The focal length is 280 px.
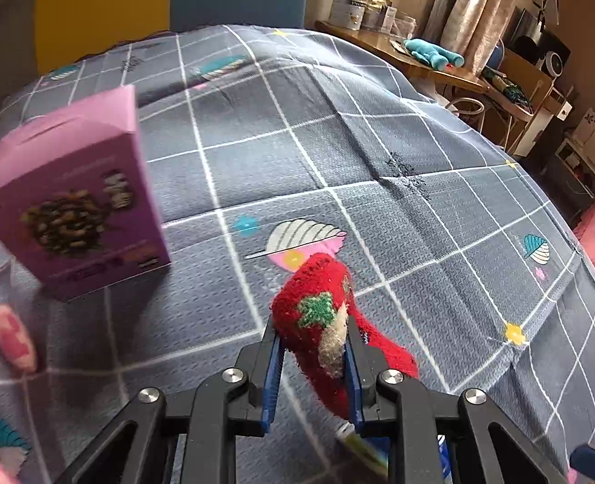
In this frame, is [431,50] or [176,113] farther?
[431,50]

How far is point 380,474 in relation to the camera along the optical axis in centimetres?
12.5

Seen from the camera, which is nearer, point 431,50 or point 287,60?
point 287,60

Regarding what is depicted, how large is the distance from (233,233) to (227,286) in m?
0.05

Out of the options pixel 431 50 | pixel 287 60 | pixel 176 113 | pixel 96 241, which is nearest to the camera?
pixel 96 241

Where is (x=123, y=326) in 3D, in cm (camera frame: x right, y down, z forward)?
(-12.2, 5.8, 16.0)

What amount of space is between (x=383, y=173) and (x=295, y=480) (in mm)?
294

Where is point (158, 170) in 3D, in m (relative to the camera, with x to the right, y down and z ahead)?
(-0.144, -0.074, 0.255)

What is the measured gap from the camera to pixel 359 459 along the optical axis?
0.13 metres

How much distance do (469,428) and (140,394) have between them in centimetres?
9.3

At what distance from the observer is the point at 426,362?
0.586 ft

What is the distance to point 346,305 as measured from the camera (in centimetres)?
10.8

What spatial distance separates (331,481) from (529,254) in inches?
13.70

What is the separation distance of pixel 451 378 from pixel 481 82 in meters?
1.13

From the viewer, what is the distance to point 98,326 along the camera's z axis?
0.15 metres

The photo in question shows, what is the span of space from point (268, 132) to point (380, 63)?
37.2cm

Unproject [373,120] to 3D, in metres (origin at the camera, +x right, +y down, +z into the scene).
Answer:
(0.101, -0.163, 0.338)

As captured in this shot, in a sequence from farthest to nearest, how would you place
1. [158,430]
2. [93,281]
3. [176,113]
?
[176,113]
[93,281]
[158,430]

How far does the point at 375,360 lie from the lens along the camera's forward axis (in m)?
0.09

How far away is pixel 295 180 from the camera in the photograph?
0.27 metres

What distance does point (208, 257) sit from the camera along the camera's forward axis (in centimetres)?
20.3

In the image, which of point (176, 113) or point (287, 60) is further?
point (287, 60)

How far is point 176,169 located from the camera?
25.7 cm
